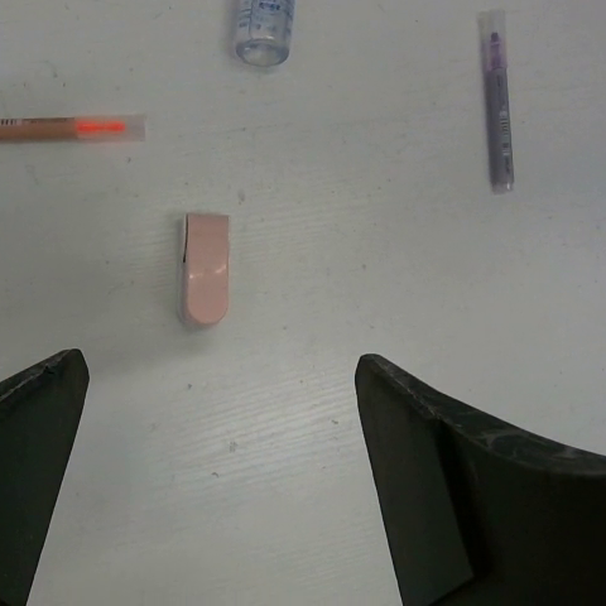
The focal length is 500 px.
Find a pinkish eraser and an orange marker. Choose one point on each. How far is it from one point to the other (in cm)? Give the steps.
Pinkish eraser: pixel (205, 261), depth ≈ 26.2 cm
Orange marker: pixel (85, 126), depth ≈ 28.1 cm
Offset across the image ≈ 10.5 cm
Depth offset = 28.1 − 26.2 = 1.9 cm
Total distance = √(offset across the image² + depth offset²) = √(10.5² + 1.9²) = 10.7 cm
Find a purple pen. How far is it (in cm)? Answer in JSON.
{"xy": [491, 22], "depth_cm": 33.3}
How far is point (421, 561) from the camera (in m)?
0.099
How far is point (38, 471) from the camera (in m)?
0.117
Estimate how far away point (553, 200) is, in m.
0.341
